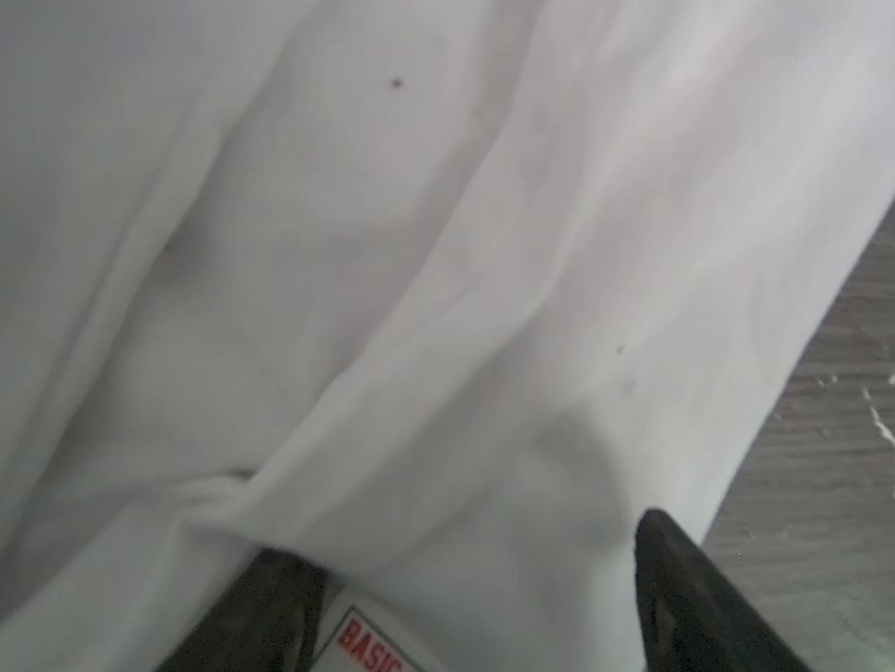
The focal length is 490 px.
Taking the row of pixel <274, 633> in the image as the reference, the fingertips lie above it.
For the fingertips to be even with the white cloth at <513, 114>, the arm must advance 31 mm.
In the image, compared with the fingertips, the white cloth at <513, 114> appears higher.
